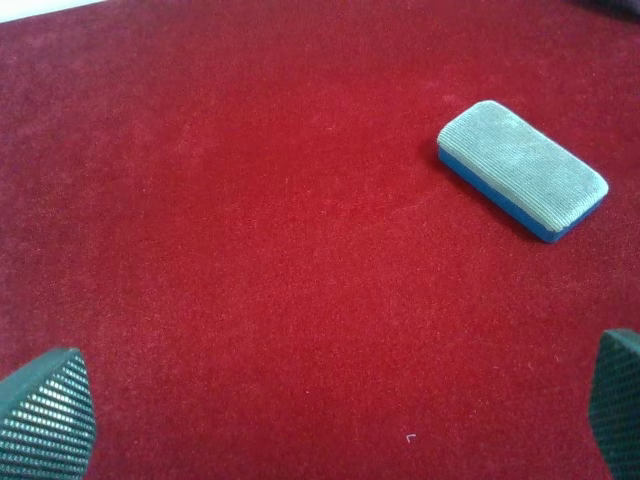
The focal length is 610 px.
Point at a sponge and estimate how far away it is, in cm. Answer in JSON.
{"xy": [547, 189], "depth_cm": 39.7}
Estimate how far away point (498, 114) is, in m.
0.437
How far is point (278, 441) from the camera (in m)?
0.354
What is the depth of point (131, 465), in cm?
35.4
